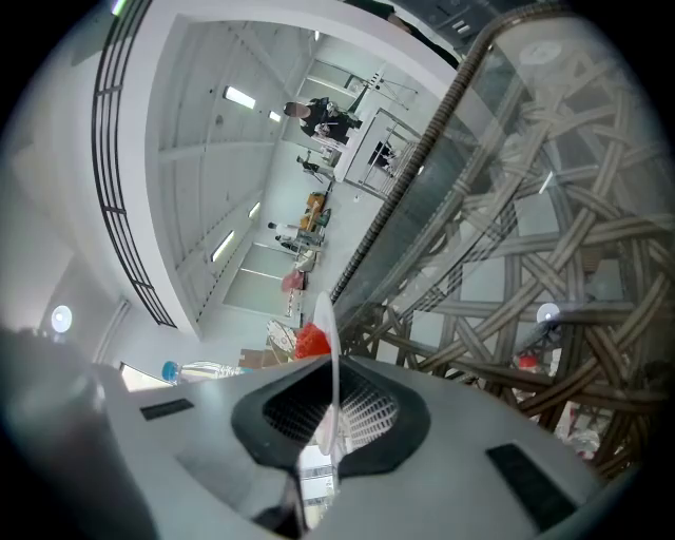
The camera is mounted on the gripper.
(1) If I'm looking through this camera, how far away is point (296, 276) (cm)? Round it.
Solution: 487 centimetres.
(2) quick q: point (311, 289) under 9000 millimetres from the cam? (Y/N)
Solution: Y.
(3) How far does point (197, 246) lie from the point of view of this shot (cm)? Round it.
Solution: 246 centimetres.
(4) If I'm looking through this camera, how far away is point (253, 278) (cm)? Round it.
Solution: 473 centimetres.
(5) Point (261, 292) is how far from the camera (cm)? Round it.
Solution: 452 centimetres.
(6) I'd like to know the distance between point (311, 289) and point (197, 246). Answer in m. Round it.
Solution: 2.82 metres.
